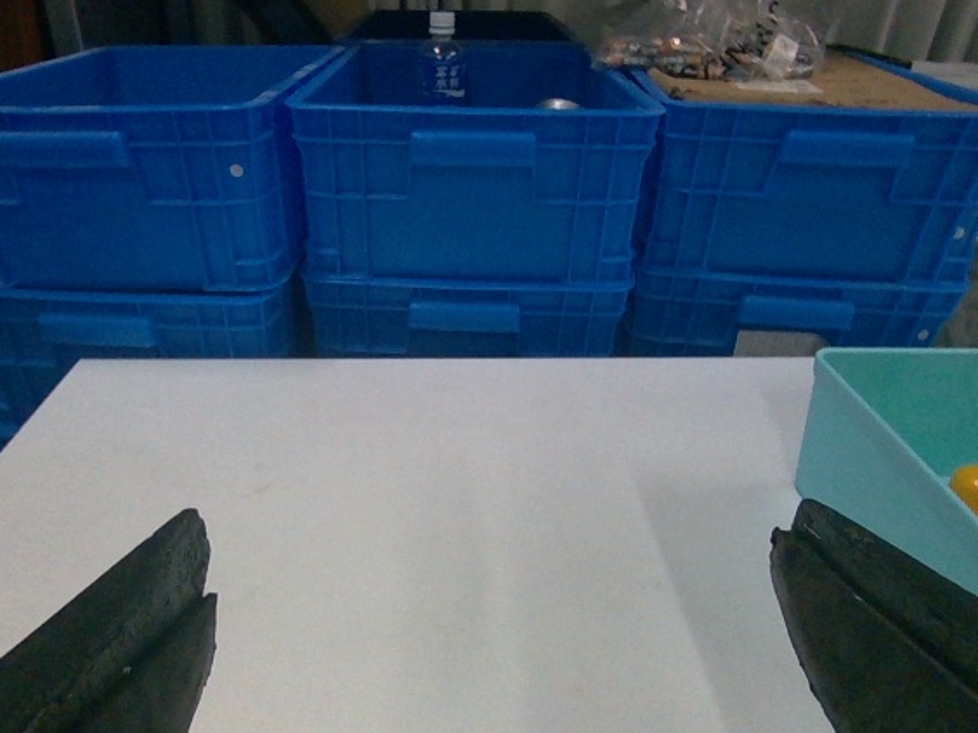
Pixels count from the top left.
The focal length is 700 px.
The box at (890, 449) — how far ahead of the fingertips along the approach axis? about 8 inches
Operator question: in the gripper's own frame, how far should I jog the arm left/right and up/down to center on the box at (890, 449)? 9 inches to the right / 6 inches down
